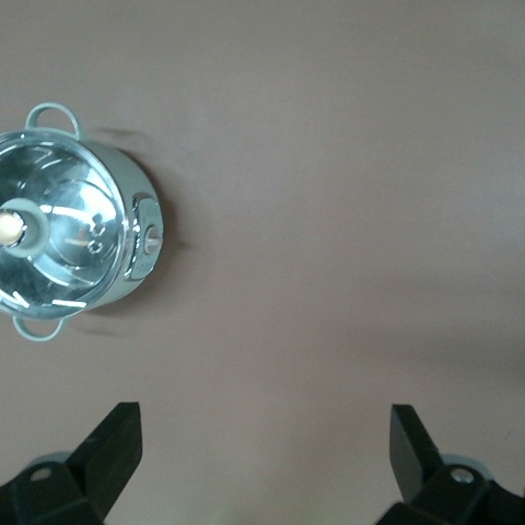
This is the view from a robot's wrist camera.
Question: What two moves in the plane perpendicular to the gripper's axis would put the TCP in line with the pot at x=24, y=234? A rough figure will do.
Answer: Move 0.30 m to the left and 0.07 m up to align with the pot at x=24, y=234.

Question: Give the along-axis distance from the fingertip plane to the pot at x=24, y=234. A rough figure will do.
Answer: 0.33 m ahead.

